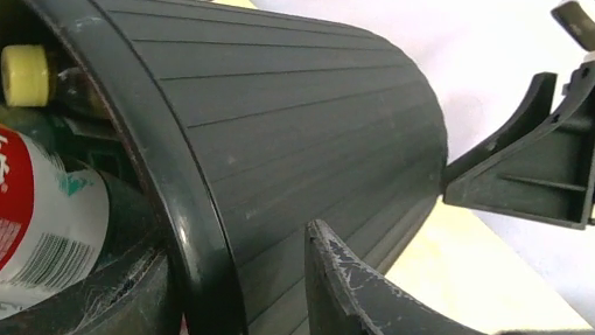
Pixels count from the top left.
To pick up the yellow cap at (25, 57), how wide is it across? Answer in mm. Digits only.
17
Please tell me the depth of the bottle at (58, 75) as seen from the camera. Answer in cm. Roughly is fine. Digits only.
20
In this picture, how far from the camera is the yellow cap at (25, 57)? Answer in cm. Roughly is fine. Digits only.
19
